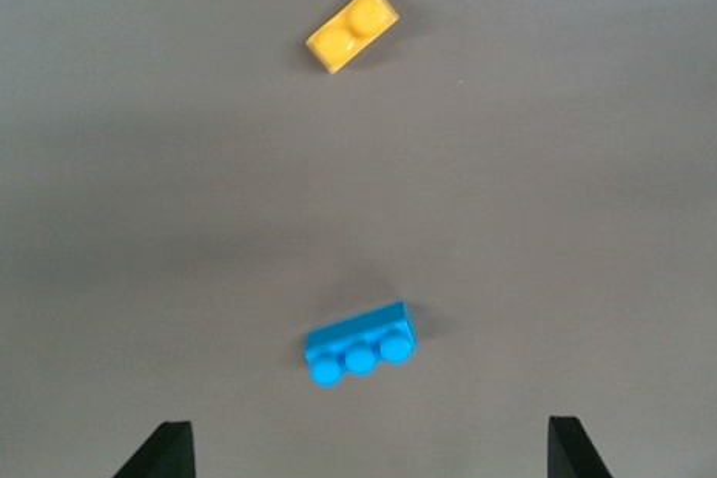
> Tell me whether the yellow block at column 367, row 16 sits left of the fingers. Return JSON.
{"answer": true}
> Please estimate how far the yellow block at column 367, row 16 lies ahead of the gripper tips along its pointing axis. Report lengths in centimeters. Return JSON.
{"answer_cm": 27.3}
